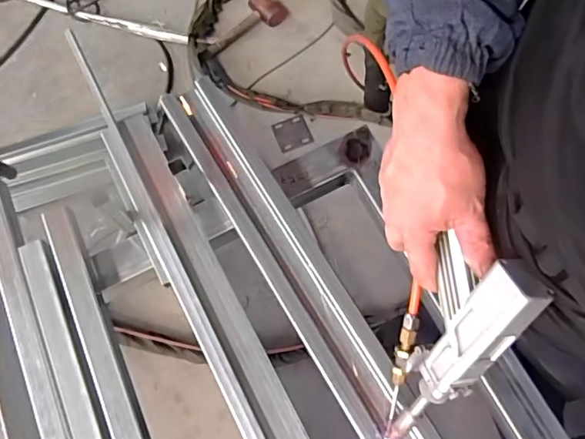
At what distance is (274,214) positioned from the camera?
0.633 m

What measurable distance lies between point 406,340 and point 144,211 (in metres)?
0.353

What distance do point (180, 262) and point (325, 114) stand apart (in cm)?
108.2

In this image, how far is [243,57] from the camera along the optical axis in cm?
172.4

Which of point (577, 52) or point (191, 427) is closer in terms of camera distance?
point (577, 52)

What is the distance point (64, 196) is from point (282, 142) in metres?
0.686

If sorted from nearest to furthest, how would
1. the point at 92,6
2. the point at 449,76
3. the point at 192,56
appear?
the point at 449,76
the point at 192,56
the point at 92,6

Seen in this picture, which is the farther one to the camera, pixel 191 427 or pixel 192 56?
pixel 192 56

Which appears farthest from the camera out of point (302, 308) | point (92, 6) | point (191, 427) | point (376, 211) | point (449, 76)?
point (92, 6)

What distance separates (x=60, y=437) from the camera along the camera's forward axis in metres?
0.565

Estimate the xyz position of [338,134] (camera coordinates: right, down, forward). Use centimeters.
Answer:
(14.0, -26.0, 161.3)

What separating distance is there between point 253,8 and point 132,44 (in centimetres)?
42.8

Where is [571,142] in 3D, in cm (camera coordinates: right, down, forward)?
(15.7, -4.3, 29.7)

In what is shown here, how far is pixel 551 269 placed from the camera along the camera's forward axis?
0.377 m

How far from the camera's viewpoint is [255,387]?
0.568m

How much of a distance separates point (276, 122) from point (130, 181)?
3.303 ft

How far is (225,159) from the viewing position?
660 mm

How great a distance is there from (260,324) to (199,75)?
2.667ft

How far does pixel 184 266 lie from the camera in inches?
24.30

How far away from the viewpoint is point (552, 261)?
373mm

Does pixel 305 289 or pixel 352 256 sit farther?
pixel 352 256

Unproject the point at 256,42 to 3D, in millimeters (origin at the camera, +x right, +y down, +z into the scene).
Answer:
(-119, -587, 1751)

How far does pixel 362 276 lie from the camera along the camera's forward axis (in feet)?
4.652
